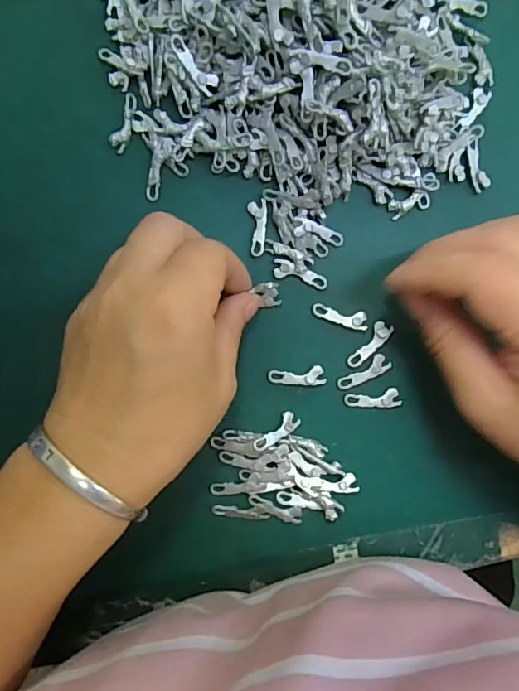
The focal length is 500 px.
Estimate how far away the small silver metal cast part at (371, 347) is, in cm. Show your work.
Edge pixels: (384, 322), (349, 367)
True span ≈ 2.9 cm
Apparent span = √((384 - 349)² + (367 - 322)²) = 57 px
Depth = focal length × true span / apparent span = 500 × 2.9 / 57 = 25.4 cm
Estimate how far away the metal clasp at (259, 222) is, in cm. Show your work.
Edge pixels: (254, 201), (259, 257)
True span ≈ 2.8 cm
Apparent span = √((259 - 254)² + (257 - 201)²) = 56 px
Depth = focal length × true span / apparent span = 500 × 2.8 / 56 = 25.0 cm
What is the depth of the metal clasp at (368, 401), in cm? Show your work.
Edge pixels: (344, 404), (399, 395)
True span ≈ 2.8 cm
Apparent span = √((399 - 344)² + (404 - 395)²) = 56 px
Depth = focal length × true span / apparent span = 500 × 2.8 / 56 = 25.0 cm
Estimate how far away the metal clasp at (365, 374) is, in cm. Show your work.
Edge pixels: (339, 389), (386, 359)
True span ≈ 2.8 cm
Apparent span = √((386 - 339)² + (389 - 359)²) = 56 px
Depth = focal length × true span / apparent span = 500 × 2.8 / 56 = 25.0 cm
